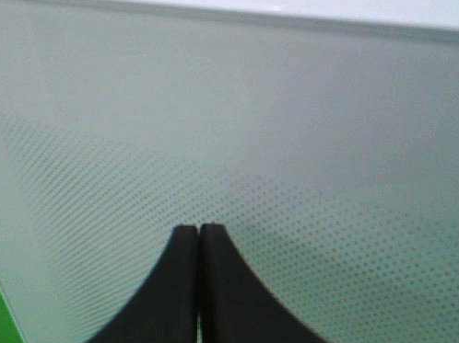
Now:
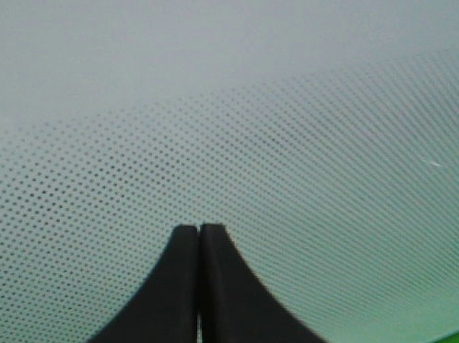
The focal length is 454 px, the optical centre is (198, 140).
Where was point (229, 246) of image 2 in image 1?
on the gripper
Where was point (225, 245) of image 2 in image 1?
on the gripper
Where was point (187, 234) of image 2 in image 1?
on the gripper
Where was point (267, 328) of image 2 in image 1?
on the gripper
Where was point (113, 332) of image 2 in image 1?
on the gripper
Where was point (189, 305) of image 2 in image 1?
on the gripper
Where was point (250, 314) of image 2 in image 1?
on the gripper
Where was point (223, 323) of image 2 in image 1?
on the gripper
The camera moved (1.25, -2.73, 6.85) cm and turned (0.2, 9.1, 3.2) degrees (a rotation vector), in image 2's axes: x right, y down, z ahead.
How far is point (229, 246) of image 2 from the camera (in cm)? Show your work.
Match in image 1: it moves with the camera, so can't triangulate
Depth by eye ~ 10.3 cm
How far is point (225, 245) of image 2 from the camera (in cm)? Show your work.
Match in image 1: it moves with the camera, so can't triangulate
Depth by eye ~ 10.3 cm
